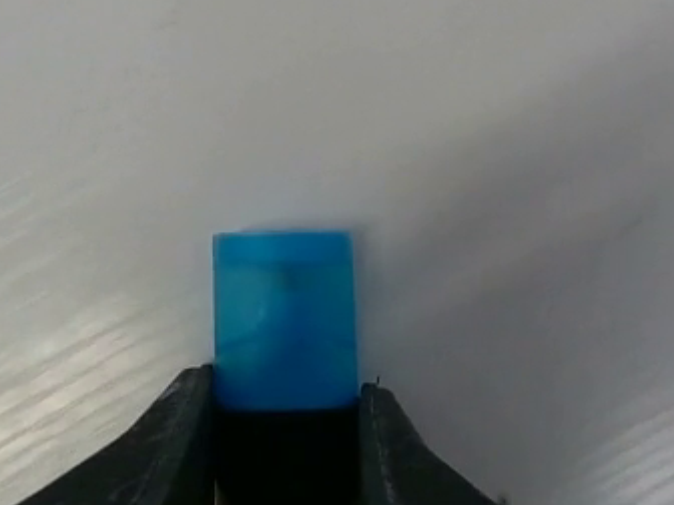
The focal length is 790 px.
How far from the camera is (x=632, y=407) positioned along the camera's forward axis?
0.155m

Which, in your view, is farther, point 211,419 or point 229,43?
point 229,43

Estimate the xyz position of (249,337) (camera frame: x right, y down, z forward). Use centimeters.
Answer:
(-1.5, 1.5, 13.4)

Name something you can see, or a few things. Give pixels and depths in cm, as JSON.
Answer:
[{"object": "blue cap", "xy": [281, 317], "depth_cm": 13.5}]

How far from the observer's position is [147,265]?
152 millimetres

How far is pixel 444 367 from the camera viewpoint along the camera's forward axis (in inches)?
6.04

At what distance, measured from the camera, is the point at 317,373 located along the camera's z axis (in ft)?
0.441

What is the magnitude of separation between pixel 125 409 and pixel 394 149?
0.238 feet

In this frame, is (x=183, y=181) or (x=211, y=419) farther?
(x=183, y=181)

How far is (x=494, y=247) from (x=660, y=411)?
47mm

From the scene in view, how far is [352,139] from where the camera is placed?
15.6 centimetres

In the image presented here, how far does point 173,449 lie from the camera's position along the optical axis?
10.3 centimetres

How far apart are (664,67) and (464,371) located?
0.073 meters

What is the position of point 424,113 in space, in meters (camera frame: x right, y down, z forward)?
(0.017, -0.027, 0.158)

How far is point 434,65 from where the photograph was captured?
6.24 inches

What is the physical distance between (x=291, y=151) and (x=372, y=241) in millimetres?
23

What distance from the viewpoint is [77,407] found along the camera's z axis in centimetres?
14.8
